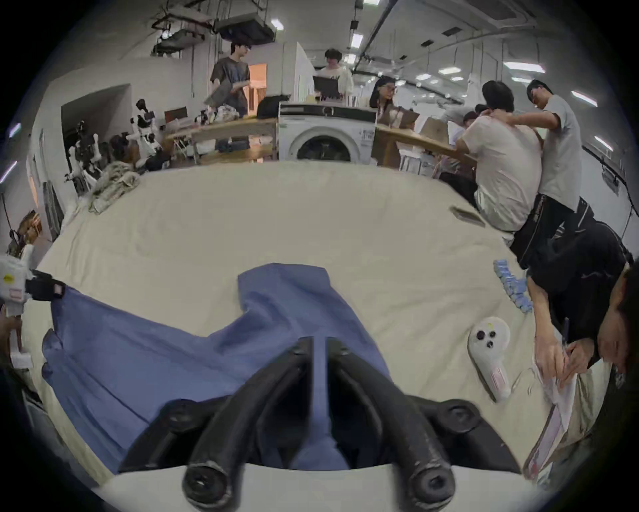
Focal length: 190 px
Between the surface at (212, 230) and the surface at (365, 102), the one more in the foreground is the surface at (212, 230).
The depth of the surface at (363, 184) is 58.1 centimeters.
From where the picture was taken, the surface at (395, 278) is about 29.4 centimeters away.
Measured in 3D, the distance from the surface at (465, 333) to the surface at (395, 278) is 15.0 centimeters.
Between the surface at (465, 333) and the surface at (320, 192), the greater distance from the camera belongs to the surface at (320, 192).
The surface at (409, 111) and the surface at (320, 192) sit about 130.6 centimeters from each other.
